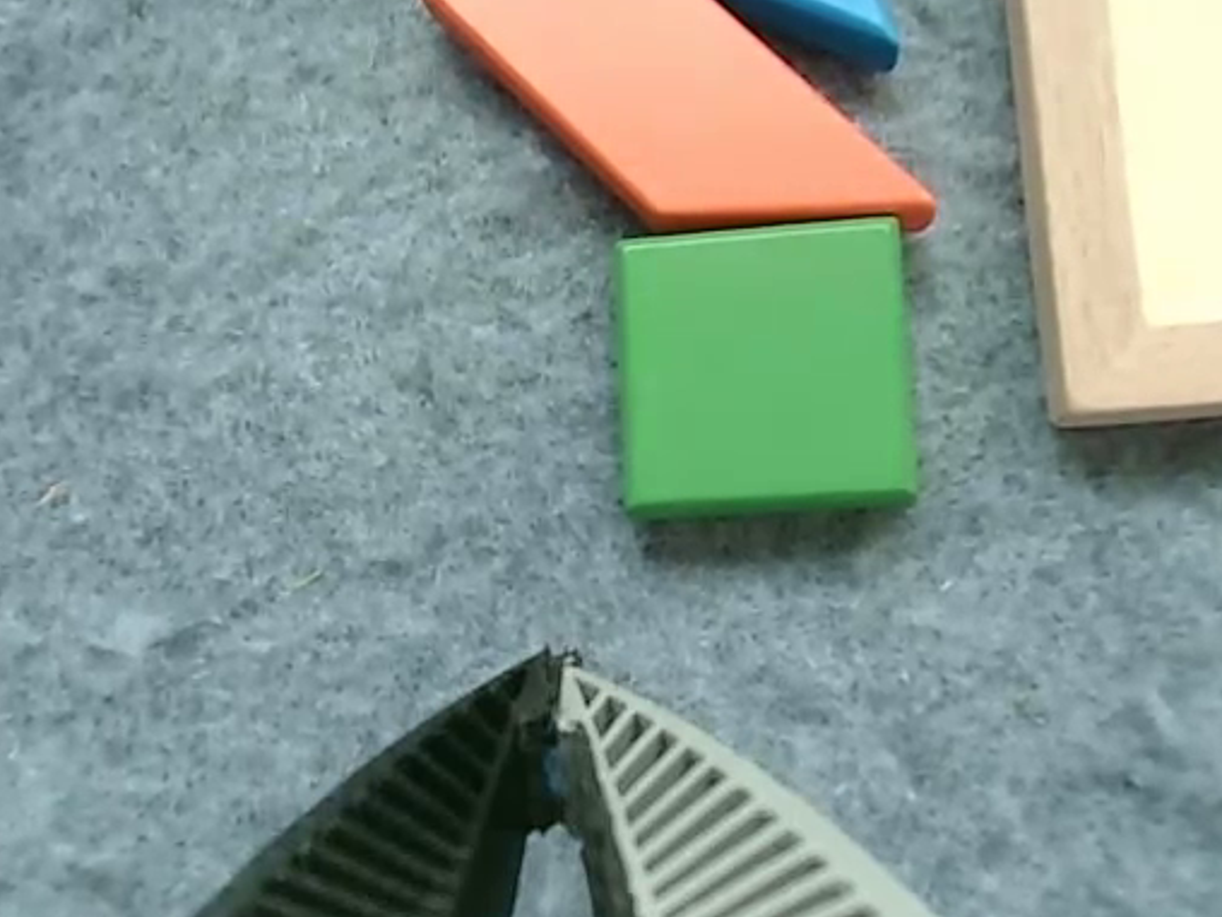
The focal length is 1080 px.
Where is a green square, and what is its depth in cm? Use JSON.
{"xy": [766, 352], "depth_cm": 13.0}
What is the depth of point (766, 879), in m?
0.09
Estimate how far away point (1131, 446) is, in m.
0.13
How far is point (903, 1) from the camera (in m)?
0.14
